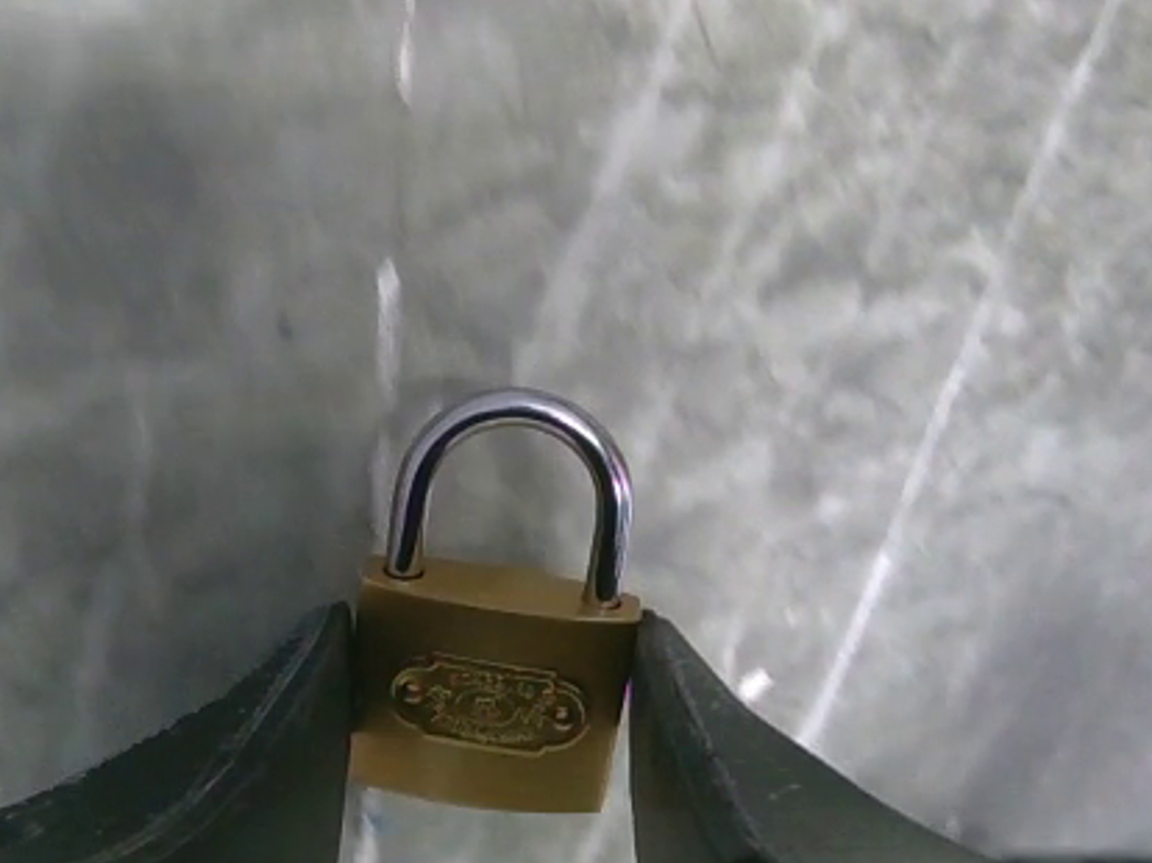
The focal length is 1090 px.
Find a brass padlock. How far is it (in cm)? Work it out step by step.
Location: (493, 669)
Edge pixels: (366, 573), (634, 624)
Apparent span = sqrt((634 - 366)^2 + (624 - 573)^2) = 273 px
Actual span ≈ 3.5 cm
Distance = focal length * actual span / apparent span = 1090 * 3.5 / 273 = 14.0 cm
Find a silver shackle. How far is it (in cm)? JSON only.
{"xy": [535, 410], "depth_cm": 13.5}
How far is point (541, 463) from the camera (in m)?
0.167
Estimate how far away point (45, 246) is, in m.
0.117
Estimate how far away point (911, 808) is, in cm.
26.8
